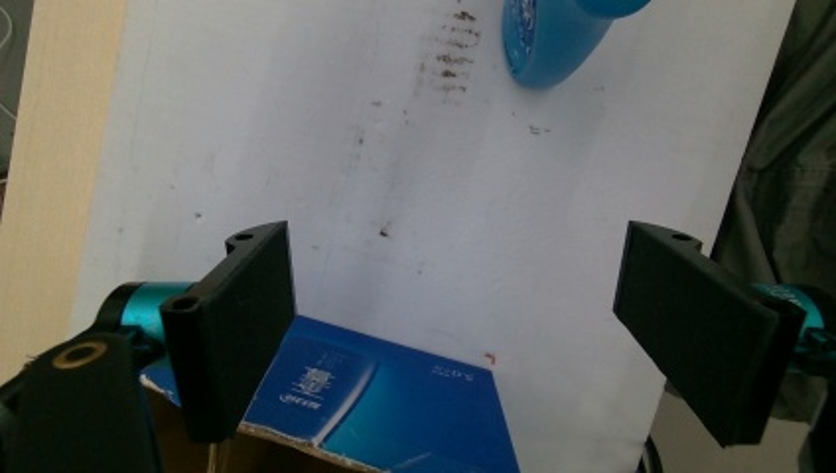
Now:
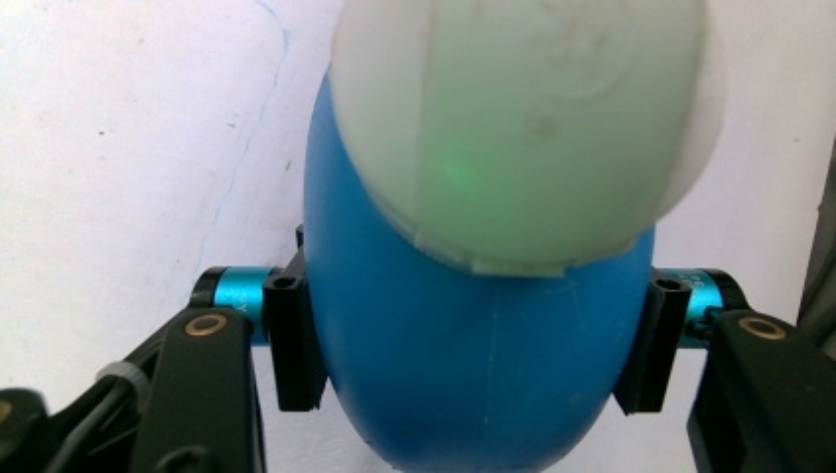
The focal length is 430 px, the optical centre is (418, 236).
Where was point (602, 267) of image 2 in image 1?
out of view
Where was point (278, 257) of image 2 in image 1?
[430, 31]
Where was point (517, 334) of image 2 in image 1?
out of view
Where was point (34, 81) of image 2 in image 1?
out of view
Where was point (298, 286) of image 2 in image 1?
on the gripper
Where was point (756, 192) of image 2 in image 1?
out of view
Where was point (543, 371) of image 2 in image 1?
out of view
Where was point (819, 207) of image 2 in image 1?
out of view
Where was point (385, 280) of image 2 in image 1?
out of view
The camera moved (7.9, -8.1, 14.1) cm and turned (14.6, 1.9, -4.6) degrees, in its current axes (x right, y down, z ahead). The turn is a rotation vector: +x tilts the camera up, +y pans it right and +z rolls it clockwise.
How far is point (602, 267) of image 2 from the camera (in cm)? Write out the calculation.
In image 1: out of view, so can't triangulate
Depth: about 7.1 cm
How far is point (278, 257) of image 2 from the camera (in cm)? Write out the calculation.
In image 1: (430, 31)
Lens distortion: small
With the camera's turn undone = (430, 31) rotated by (-14.6, -1.9, 4.6) degrees = (426, 154)
Parallax in x = 426 - 278 = 148 px
Pixels from centre = 426 - 418 = 8 px
Depth = (focal length * move right - pixels from centre * move ahead) / parallax = (430 * 7.9 - 8 * 14.1) / 148 = (3397 - 112.8) / 148 = 3284.2 / 148 = 22.2 cm
